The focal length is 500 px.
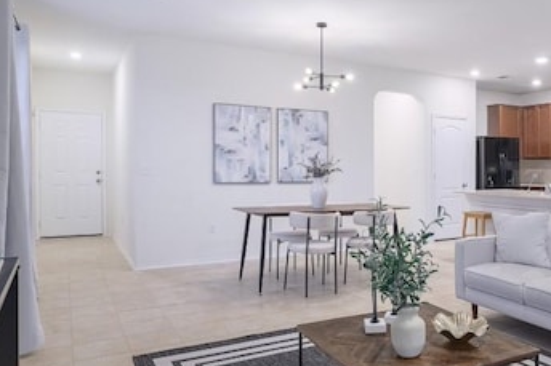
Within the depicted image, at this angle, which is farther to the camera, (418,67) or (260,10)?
(418,67)

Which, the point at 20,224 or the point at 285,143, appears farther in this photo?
the point at 285,143

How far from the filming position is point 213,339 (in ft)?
11.6

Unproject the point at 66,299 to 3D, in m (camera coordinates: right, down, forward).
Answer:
(-1.82, 1.04, 4.76)

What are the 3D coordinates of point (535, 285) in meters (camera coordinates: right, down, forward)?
(1.69, 0.67, 3.00)

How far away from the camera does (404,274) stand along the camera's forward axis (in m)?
1.98

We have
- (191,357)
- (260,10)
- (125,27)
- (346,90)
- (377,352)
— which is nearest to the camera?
(377,352)

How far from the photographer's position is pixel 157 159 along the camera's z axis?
20.2 ft

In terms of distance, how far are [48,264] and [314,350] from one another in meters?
4.37

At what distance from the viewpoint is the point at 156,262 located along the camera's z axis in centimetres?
609

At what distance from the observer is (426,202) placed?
25.5 ft

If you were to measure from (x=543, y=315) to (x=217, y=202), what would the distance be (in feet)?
13.9

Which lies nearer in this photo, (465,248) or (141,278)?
(465,248)

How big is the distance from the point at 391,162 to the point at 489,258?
213 inches

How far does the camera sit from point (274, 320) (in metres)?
3.93

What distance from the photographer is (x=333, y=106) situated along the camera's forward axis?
6.96m

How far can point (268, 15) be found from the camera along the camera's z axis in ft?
16.5

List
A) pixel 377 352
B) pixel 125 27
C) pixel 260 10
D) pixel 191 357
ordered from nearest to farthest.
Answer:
pixel 377 352 < pixel 191 357 < pixel 260 10 < pixel 125 27

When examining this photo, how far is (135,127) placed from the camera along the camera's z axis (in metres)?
6.16

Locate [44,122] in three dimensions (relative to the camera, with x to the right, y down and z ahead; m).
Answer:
(-3.52, -0.94, 8.44)

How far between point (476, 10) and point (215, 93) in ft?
10.6

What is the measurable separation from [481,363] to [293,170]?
4.95m

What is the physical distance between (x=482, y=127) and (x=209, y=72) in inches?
210
